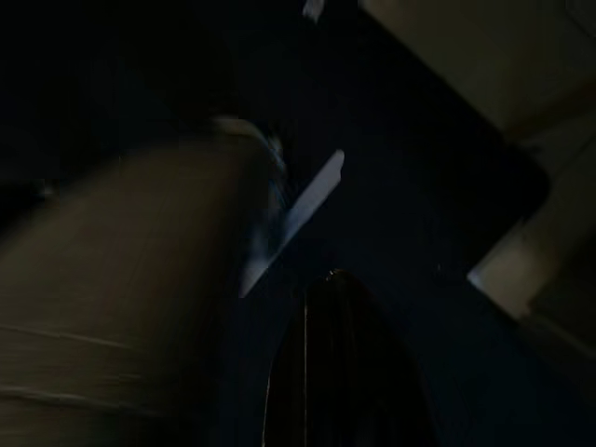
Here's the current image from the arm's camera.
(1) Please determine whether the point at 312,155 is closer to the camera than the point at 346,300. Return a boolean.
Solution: False
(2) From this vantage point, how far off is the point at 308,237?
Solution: 60.3 cm
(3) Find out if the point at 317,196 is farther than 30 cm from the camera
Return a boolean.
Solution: True
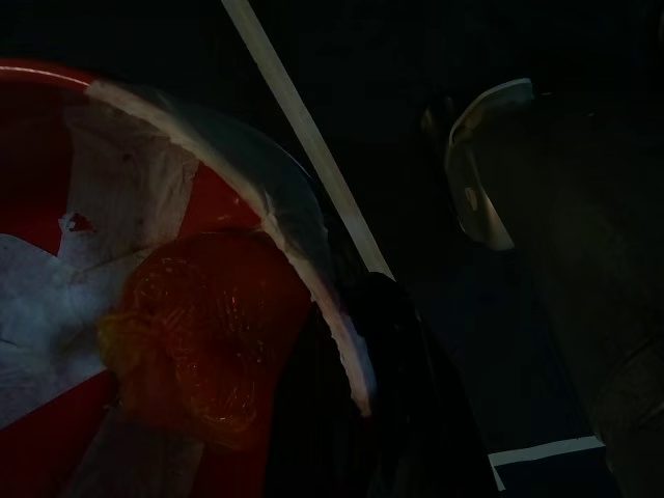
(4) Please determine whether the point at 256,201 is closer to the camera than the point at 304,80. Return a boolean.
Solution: True
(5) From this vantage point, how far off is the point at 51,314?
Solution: 14.1 cm
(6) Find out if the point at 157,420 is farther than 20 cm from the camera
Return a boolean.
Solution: False
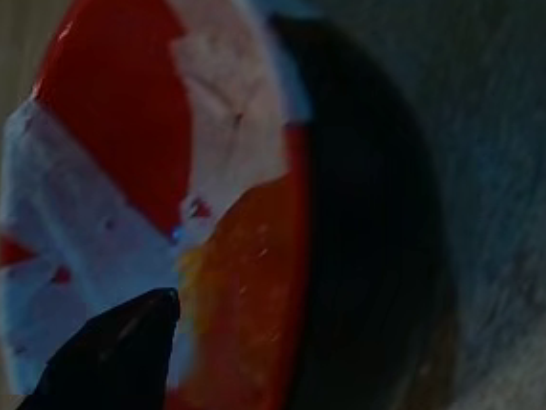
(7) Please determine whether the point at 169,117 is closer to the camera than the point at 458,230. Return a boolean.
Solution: False
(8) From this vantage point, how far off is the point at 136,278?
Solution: 22.1 cm
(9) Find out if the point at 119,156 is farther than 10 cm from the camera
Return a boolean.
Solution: True
